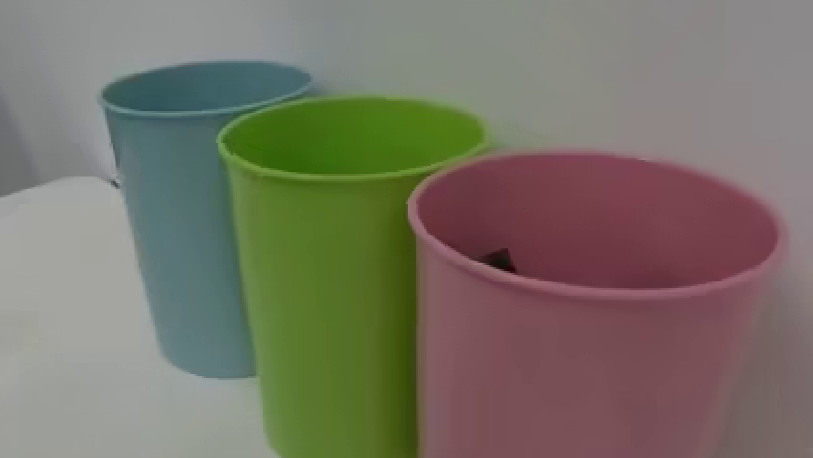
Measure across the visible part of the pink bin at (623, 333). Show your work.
Real size ≈ 14.3 cm
Edges: (421, 342), (712, 445)
Size in pixels = sqrt((712 - 421)^2 + (445 - 342)^2) = 309 px
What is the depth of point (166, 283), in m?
0.591
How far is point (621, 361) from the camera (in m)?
0.291
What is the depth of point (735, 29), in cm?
36.6
